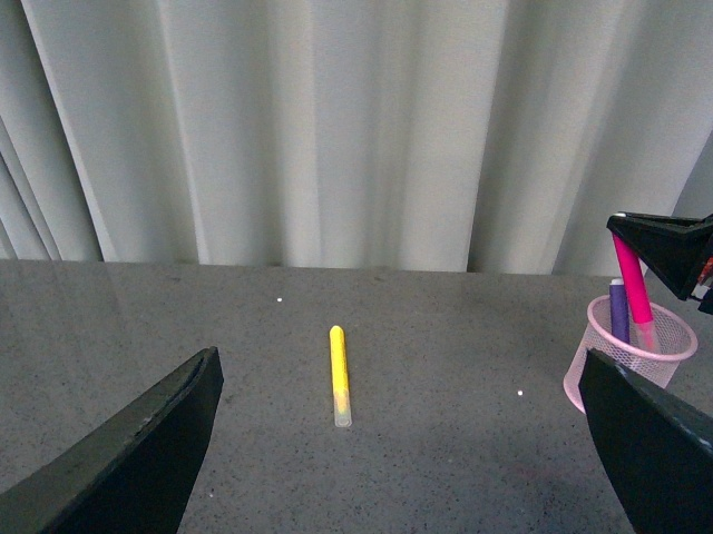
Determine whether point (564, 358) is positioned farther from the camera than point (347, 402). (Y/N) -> Y.
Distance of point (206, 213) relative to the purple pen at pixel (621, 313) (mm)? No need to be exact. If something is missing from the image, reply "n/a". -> 495 mm.
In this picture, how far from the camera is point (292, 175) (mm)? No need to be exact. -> 578 mm.
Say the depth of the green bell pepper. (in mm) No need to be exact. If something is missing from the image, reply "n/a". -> n/a
